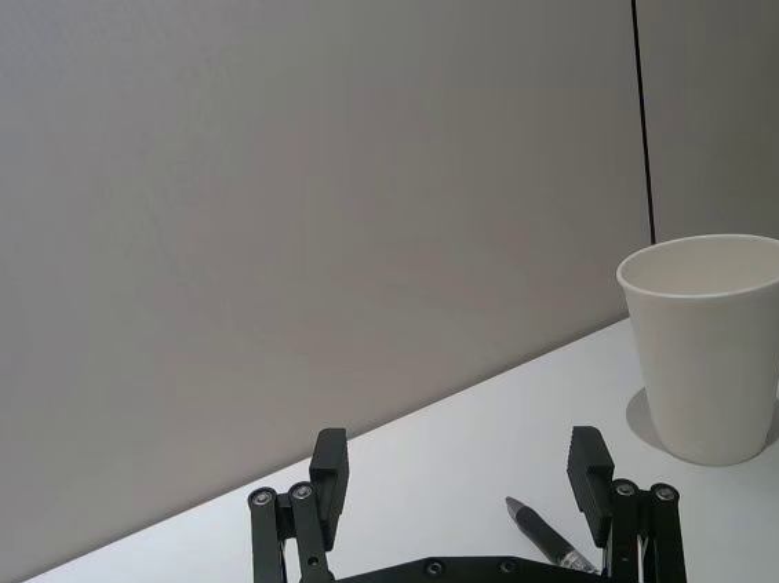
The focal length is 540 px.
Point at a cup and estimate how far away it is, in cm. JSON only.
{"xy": [712, 346], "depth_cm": 26.6}
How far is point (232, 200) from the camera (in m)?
0.341
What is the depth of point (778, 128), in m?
0.499
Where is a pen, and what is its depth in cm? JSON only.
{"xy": [550, 538], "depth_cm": 27.8}
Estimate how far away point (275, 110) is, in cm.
33.4
